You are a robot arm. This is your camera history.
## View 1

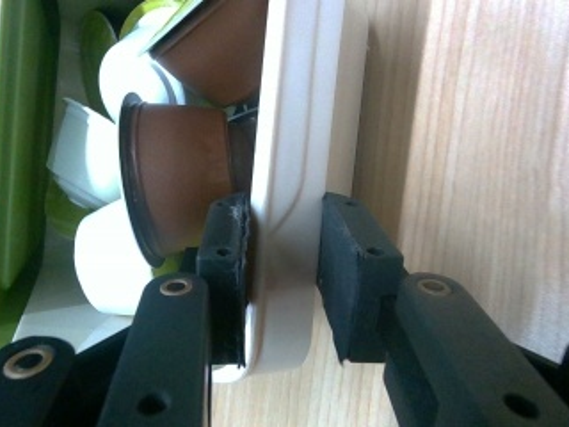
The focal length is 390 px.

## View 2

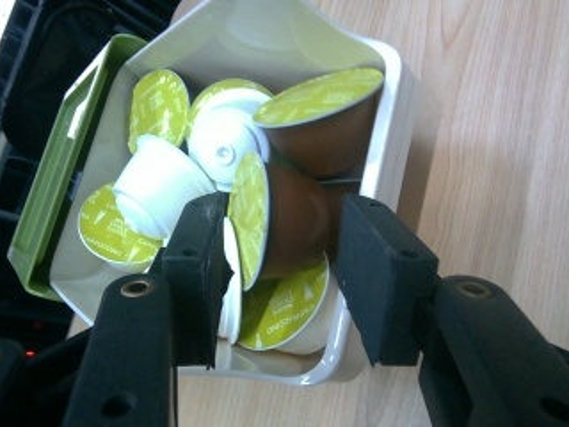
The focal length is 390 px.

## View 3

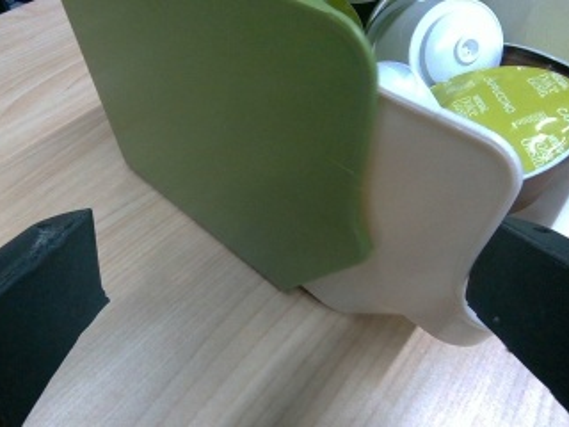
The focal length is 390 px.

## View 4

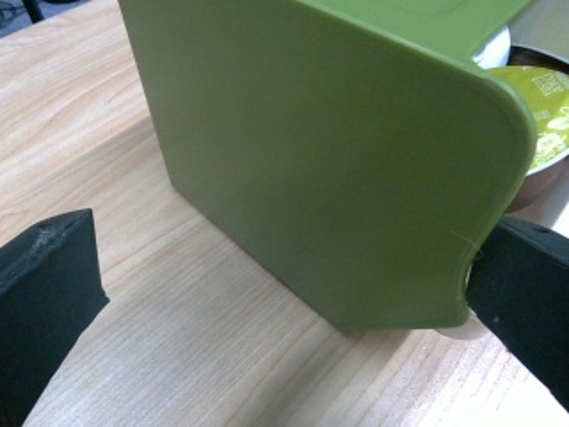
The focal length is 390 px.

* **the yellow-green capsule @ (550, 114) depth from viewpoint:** 130 millimeters
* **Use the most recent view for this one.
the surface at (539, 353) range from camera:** 74 millimeters
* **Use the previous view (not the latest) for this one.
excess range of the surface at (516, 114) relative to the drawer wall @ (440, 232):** 45 millimeters
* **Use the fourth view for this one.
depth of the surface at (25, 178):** 215 millimeters
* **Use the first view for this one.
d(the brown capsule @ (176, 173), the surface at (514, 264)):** 88 millimeters
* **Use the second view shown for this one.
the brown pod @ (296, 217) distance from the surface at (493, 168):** 93 millimeters
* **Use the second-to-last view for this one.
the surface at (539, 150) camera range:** 129 millimeters
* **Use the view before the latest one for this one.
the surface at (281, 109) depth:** 99 millimeters
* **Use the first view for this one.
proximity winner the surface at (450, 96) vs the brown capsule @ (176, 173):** the brown capsule @ (176, 173)
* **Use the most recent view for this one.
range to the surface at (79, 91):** 264 millimeters
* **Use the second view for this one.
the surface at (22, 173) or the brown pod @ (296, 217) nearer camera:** the brown pod @ (296, 217)
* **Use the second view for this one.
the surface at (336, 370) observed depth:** 130 millimeters
